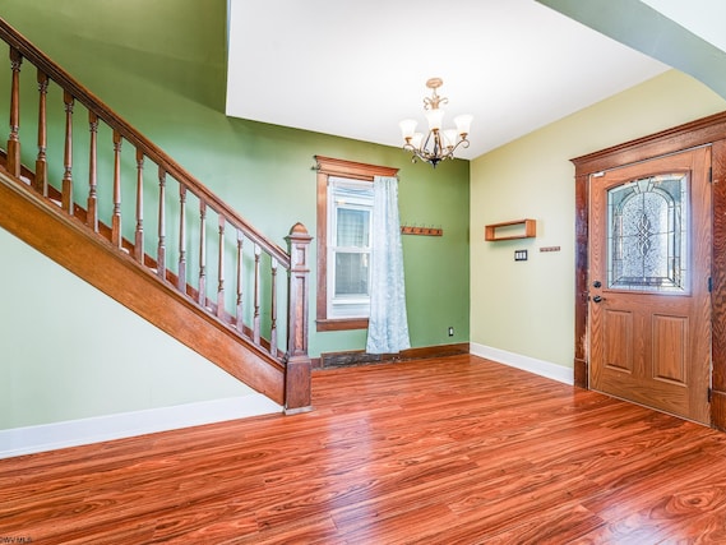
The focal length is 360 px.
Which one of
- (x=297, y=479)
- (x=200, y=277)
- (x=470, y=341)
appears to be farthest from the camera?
(x=470, y=341)

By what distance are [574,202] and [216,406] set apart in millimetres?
3621

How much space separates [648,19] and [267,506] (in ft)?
9.03

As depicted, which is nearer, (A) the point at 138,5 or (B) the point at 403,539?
(B) the point at 403,539

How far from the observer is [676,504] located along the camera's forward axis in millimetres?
1697

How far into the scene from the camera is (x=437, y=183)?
15.4 feet

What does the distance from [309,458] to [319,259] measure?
233 centimetres

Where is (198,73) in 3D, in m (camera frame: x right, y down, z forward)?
(-1.63, -1.97, 3.53)

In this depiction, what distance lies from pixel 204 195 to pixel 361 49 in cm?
149

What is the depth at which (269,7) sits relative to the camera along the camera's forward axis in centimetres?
207

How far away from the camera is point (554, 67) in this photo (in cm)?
268

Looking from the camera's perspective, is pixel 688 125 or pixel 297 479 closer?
pixel 297 479

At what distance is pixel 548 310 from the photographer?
12.5 ft

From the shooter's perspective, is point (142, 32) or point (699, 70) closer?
point (699, 70)

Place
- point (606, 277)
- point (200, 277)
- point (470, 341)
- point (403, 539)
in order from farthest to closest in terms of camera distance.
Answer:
point (470, 341)
point (606, 277)
point (200, 277)
point (403, 539)

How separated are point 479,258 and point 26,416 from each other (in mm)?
4518

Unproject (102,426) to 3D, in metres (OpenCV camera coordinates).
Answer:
(-1.63, 0.96, 2.22)

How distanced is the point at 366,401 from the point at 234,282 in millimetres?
1751

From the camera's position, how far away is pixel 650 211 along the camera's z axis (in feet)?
9.69

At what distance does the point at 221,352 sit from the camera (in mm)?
2520

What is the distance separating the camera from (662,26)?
1630 mm

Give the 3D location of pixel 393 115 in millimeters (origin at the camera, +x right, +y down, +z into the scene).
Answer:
(293, -1524, 3498)

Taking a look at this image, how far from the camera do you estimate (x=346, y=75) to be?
9.23 feet
